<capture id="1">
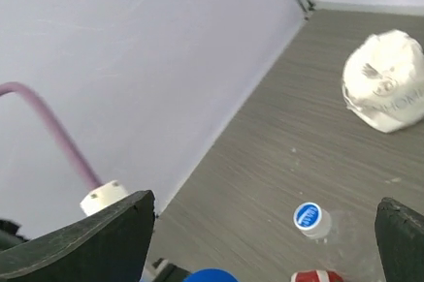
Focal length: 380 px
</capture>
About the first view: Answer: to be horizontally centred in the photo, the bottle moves left.
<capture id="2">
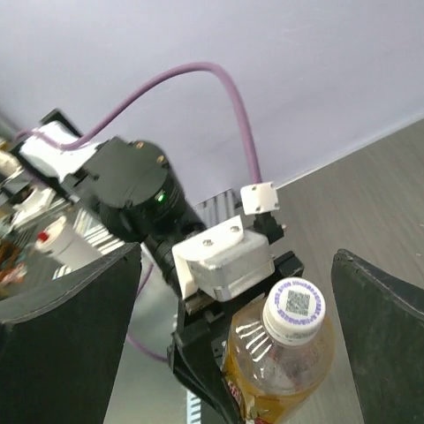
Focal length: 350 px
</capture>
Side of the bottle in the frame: right.
